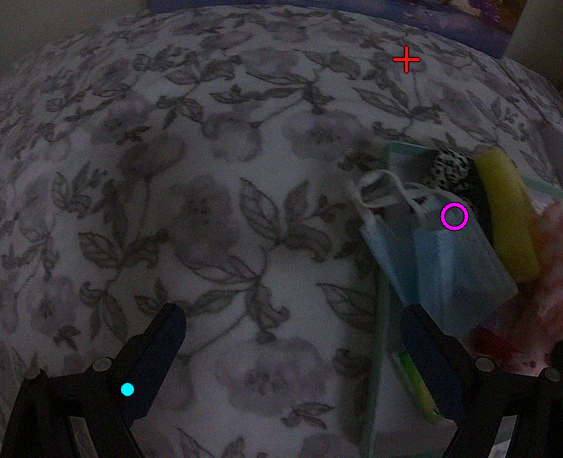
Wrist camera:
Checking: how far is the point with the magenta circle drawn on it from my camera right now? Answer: 137 mm
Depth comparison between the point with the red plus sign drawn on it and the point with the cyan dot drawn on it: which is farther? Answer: the point with the red plus sign drawn on it
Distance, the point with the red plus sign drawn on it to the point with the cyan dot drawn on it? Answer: 379 mm
